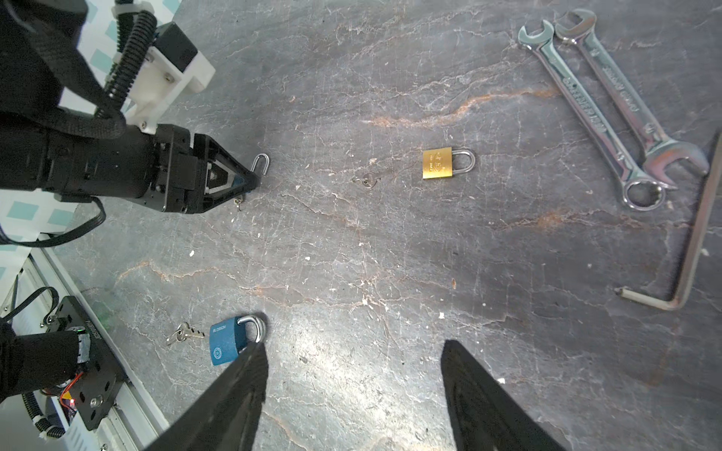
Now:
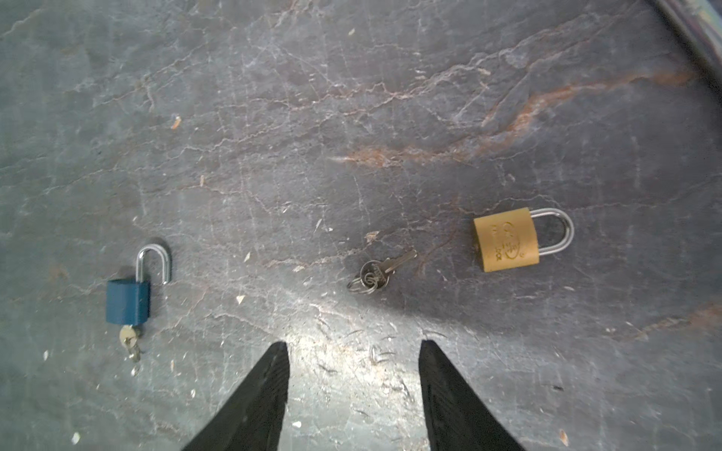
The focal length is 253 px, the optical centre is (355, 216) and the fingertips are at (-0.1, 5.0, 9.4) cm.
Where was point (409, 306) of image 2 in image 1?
[383, 199]
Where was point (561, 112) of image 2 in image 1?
[483, 106]
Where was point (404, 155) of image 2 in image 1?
[398, 122]
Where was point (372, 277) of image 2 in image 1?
[367, 181]
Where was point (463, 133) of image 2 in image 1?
[430, 113]
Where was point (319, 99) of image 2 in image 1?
[363, 93]
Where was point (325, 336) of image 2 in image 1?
[335, 210]
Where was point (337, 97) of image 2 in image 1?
[372, 92]
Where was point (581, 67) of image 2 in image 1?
[497, 85]
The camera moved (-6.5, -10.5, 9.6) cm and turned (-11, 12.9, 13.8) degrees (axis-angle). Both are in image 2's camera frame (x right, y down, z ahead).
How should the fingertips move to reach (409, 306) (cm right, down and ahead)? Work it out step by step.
In image 1: (383, 199)
Lens distortion: small
With the camera's turn undone = (383, 199) rotated by (11, -12.9, -13.8) degrees = (315, 150)
Shift in y = 150 - 306 = -156 px
Pixels from centre = 150 - 216 = -66 px
Depth = (focal length * move down - pixels from centre * move ahead) / shift = (253 * (-10.5) - (-66) * 9.6) / (-156) = (-2656.5 - (-633.6)) / (-156) = -2022.9 / (-156) = 13.0 cm
Right of the camera ≈ 2.8 cm
Down from the camera ≈ 4.4 cm
From the fingertips = (right, down, depth) - fingertips = (2.8, 4.4, 13.0) - (-0.1, 5.0, 9.4) = (2.9, -0.6, 3.6) cm
If I closed now, would that point be between the fingertips? no
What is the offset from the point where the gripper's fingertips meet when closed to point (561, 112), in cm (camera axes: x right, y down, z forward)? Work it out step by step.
In image 1: (483, 106)
Lens distortion: small
With the camera's turn undone = (483, 106) rotated by (11, -12.9, -13.8) degrees = (393, 31)
Shift in x = 393 - 561 = -168 px
Pixels from centre = 393 - 355 = 38 px
Depth = (focal length * move right - pixels from centre * move ahead) / shift = (253 * (-6.5) - 38 * 9.6) / (-168) = (-1644.5 - 364.8) / (-168) = -2009.3 / (-168) = 12.0 cm
Right of the camera ≈ 9.9 cm
Down from the camera ≈ -4.6 cm
From the fingertips = (right, down, depth) - fingertips = (9.9, -4.6, 12.0) - (-0.1, 5.0, 9.4) = (10.0, -9.6, 2.6) cm
If I closed now, would that point be between the fingertips? no
